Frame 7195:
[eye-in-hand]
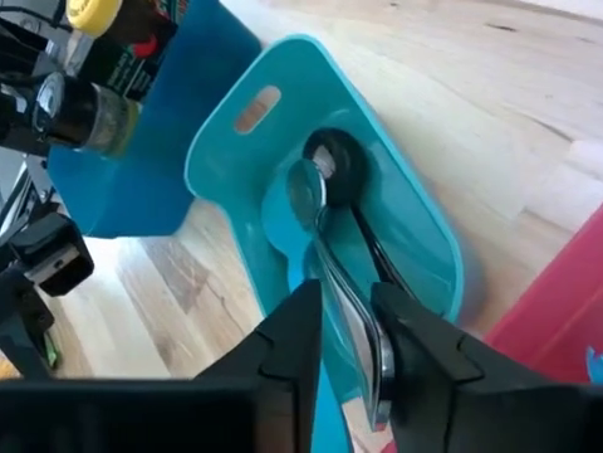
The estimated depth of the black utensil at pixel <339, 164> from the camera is 8 in.
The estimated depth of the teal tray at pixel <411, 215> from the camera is 8 in.
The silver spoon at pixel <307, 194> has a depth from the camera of 8 in.
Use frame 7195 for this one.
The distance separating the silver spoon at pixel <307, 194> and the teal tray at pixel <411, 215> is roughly 2 in.
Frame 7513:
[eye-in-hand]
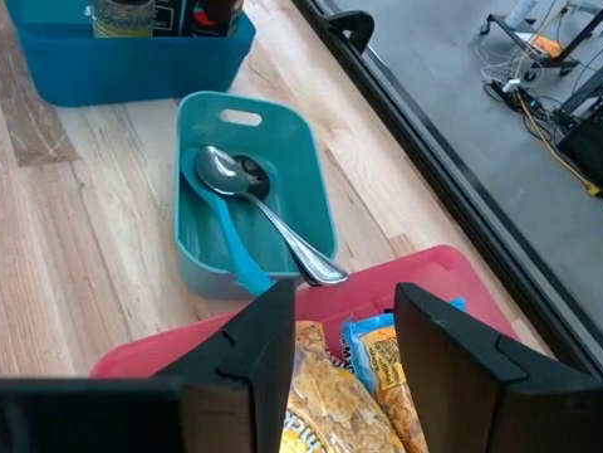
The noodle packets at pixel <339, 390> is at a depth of 9 in.
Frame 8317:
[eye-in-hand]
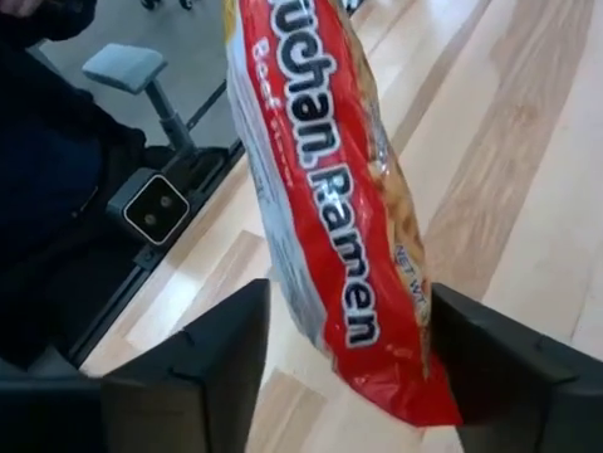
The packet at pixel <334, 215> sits 3 in from the camera.
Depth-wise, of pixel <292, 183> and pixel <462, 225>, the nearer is pixel <292, 183>.
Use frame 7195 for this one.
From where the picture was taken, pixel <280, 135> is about 9 in away.
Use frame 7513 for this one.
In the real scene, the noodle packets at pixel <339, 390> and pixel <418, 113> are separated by 88 in, point to point.
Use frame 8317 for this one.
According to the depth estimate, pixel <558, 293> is 8 in from the camera.
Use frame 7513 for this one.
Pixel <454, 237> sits 16 in from the camera.
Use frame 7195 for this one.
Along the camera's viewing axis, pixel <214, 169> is 9 in out.
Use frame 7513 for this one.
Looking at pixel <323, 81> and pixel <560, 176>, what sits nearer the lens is pixel <323, 81>.
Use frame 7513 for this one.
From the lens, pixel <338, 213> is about 15 in away.
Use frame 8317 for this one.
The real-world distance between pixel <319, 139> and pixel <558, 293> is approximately 7 in.
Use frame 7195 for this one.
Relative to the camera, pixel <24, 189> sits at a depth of 21 in.
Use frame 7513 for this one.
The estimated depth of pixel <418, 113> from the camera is 89 in.
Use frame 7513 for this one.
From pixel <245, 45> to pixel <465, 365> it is 14 in.
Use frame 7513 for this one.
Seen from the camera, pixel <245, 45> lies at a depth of 15 in.
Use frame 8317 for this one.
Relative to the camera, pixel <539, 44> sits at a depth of 12 in.
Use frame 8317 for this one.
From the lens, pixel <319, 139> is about 3 in away.
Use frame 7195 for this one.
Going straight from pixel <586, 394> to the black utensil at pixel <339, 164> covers 7 in.
